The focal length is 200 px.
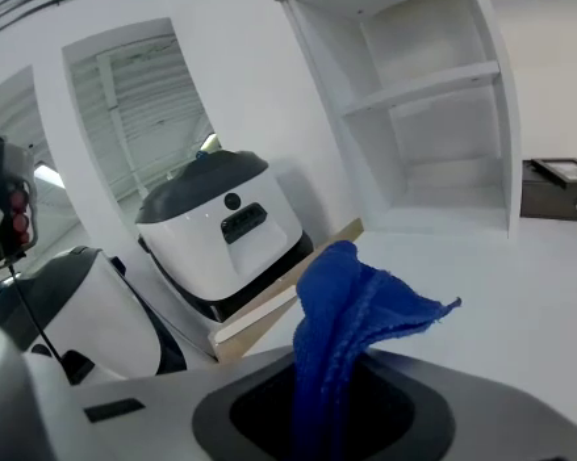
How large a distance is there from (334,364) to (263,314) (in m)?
0.405

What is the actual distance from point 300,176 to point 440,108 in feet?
2.030

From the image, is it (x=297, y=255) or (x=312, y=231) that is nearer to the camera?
(x=297, y=255)

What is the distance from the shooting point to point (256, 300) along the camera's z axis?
520 millimetres

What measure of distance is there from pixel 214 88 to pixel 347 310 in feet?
4.612

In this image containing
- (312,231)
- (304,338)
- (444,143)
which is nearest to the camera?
(304,338)

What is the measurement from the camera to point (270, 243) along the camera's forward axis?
710 millimetres

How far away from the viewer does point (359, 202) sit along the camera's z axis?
1.312ft

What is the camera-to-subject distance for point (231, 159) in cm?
64.9

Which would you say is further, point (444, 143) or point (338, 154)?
point (338, 154)

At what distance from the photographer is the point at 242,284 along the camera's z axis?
63.2 centimetres

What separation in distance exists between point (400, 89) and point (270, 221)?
559mm

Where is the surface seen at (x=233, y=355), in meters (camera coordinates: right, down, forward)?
(-0.123, 0.251, 0.366)

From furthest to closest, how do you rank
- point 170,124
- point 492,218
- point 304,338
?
point 170,124 > point 492,218 > point 304,338

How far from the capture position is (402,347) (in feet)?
0.550

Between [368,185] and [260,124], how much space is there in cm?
74.0

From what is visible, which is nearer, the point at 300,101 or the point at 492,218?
the point at 492,218

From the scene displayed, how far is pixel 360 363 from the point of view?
0.244ft

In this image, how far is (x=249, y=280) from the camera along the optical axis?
644mm

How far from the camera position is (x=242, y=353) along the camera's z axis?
14.19 inches

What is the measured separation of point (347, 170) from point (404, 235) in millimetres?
173

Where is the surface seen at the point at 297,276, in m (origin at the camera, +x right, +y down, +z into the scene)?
(0.023, 0.124, 0.529)

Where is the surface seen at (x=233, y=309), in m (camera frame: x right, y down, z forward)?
(-0.190, 0.256, 0.632)
